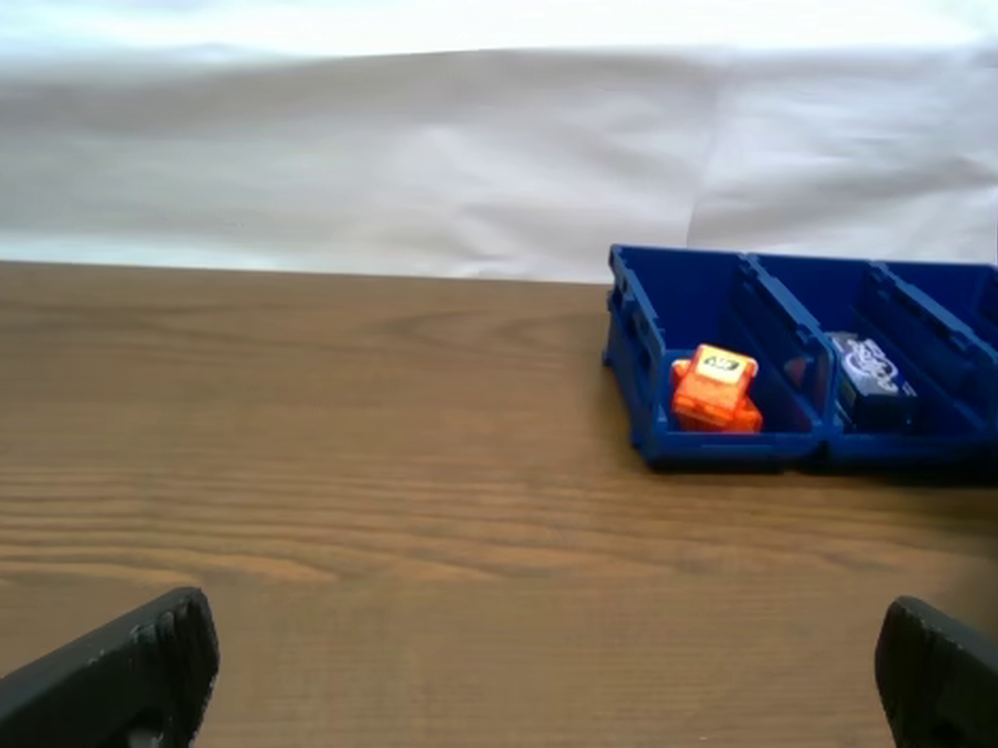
fingertip plane to the blue three-compartment tray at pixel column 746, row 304: 15.1 inches
the blue three-compartment tray left/right of gripper: right
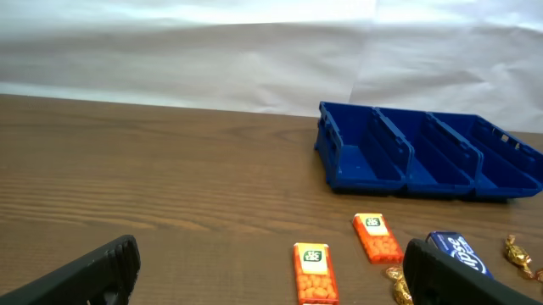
fingertip plane to the orange box at pixel column 316, row 278: 4.6 inches
the blue tray at pixel column 394, row 151 left/right of gripper: right
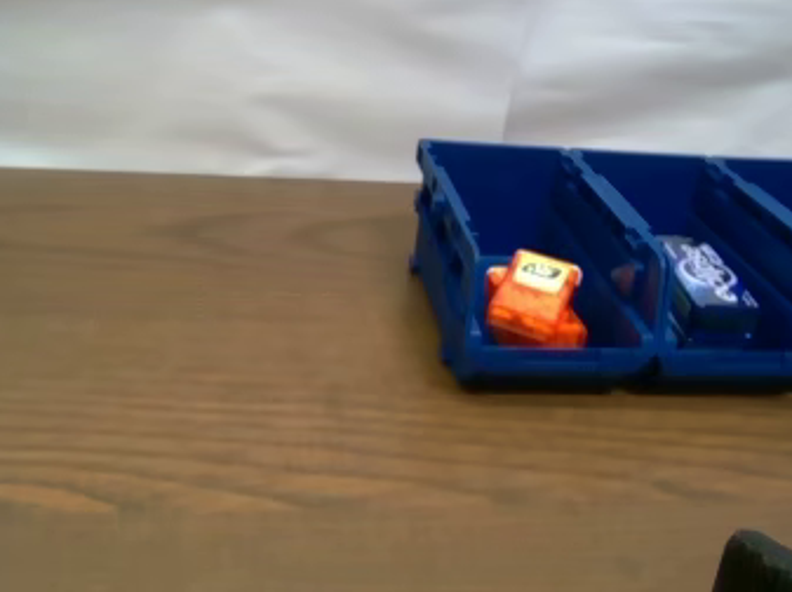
fingertip plane to the orange box at pixel column 532, row 292: 11.7 inches
the orange box at pixel column 532, row 292 left/right of gripper: right
